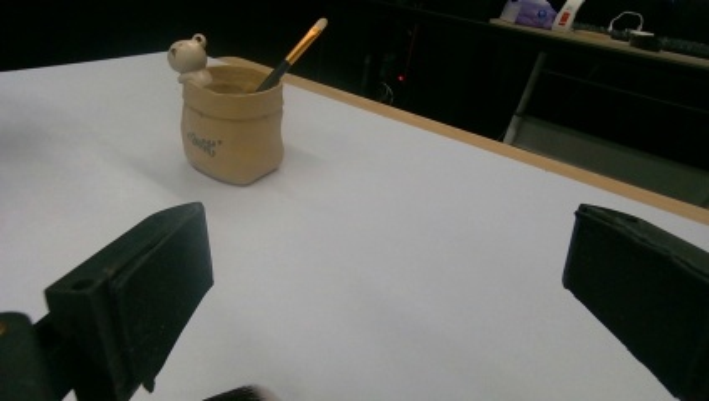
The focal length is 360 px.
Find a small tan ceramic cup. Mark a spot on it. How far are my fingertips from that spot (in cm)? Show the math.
Where the fingertips would meet: at (382, 221), depth: about 11.2 cm
Small tan ceramic cup: at (233, 141), depth: about 27.3 cm
Ahead = object depth - fingertip depth = 27.3 - 11.2 = 16.1 cm
Right of the fingertips: about -10.0 cm
Down from the fingertips: about -5.1 cm
Straight-line distance = sqrt(ahead^2 + right^2 + down^2) = sqrt(16.1^2 + (-10.0)^2 + (-5.1)^2) = 19.6 cm
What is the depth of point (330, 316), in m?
0.202
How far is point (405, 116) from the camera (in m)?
0.543
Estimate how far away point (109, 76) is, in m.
0.468
